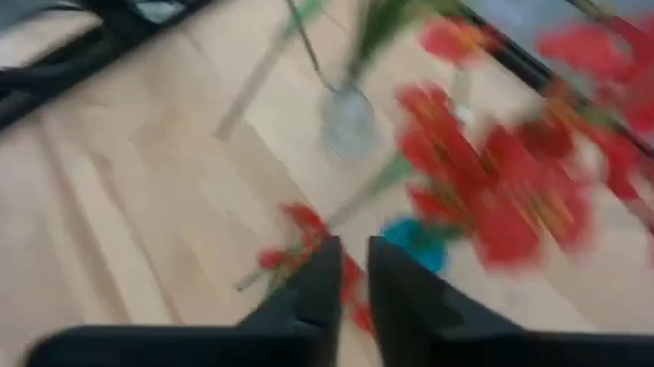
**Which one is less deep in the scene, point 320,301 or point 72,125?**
point 320,301

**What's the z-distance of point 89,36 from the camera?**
about 0.545 m

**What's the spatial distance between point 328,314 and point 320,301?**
about 0.004 m

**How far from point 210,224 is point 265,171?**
about 0.090 m

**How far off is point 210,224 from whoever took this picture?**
about 0.431 m

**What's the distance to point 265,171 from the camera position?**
about 0.450 m

